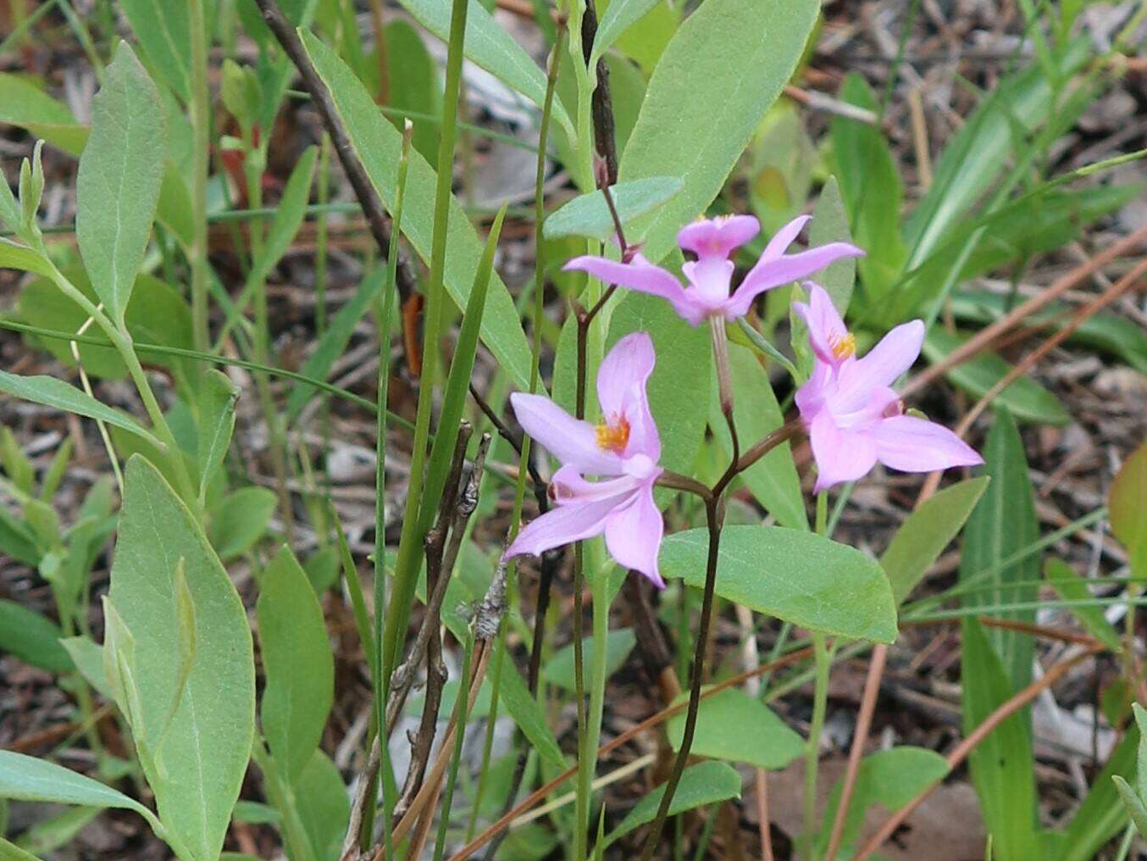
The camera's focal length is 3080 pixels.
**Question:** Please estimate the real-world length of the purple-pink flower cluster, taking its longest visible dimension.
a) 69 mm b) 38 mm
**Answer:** a) 69 mm

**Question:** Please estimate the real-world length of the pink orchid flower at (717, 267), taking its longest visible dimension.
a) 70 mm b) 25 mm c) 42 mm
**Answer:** c) 42 mm

